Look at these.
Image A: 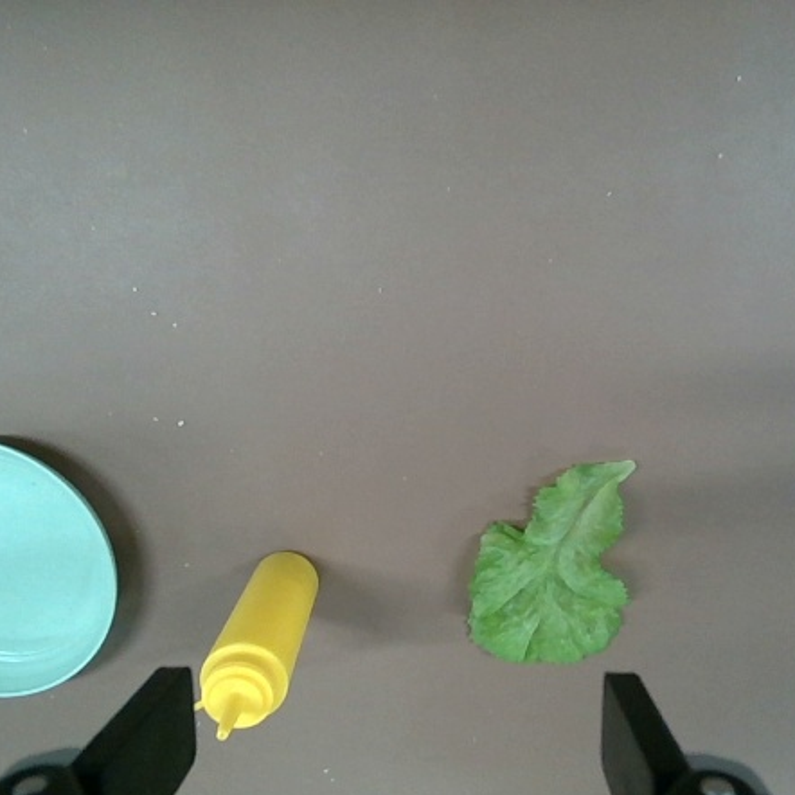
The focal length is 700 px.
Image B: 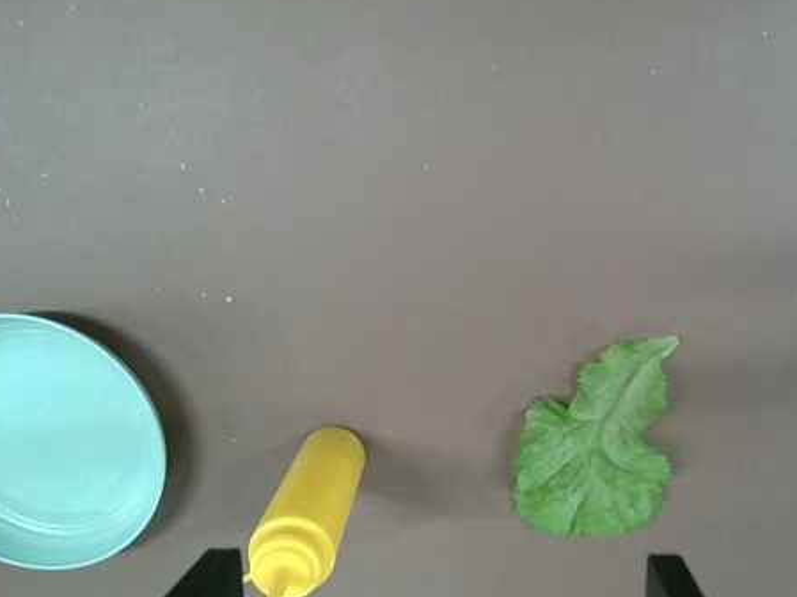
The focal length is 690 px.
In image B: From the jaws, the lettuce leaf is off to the right as seen in the photo.
